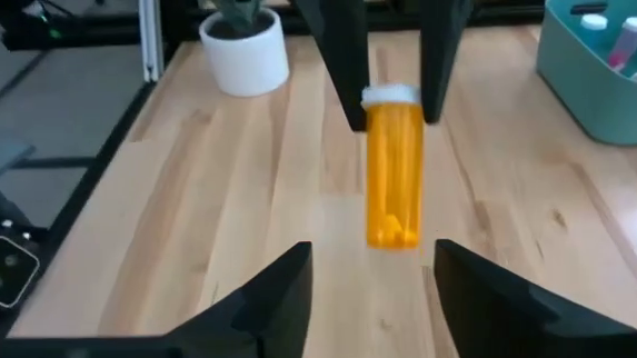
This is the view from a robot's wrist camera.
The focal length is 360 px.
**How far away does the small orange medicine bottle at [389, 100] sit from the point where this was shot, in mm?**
About 133 mm.

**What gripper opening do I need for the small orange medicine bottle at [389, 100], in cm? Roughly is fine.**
That'd be about 2 cm.

